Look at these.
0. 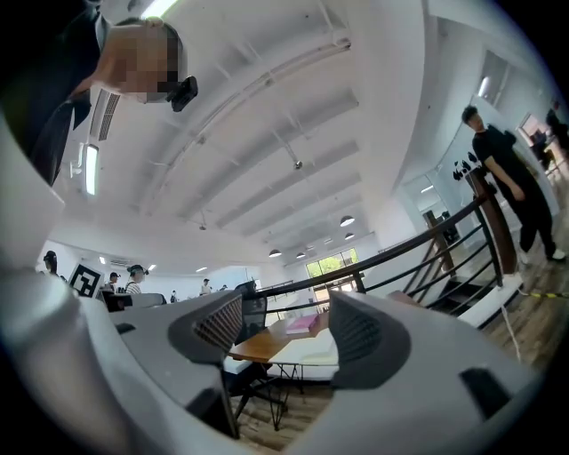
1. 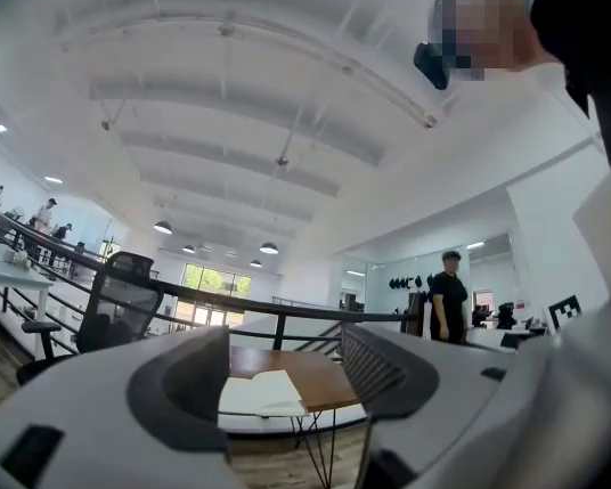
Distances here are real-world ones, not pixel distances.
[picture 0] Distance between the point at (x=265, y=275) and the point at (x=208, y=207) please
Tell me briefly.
Best guess: 3.67 meters.
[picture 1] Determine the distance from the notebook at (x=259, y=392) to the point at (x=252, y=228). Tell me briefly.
Just about 5.66 meters.
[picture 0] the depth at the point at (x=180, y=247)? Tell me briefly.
Estimated at 4.22 meters.
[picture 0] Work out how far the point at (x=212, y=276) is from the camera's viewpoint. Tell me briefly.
Somewhere near 4.95 meters.
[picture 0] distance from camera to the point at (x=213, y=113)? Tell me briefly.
Its depth is about 1.54 meters.
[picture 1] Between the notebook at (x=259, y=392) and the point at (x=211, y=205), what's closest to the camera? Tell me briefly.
I'd say the notebook at (x=259, y=392).
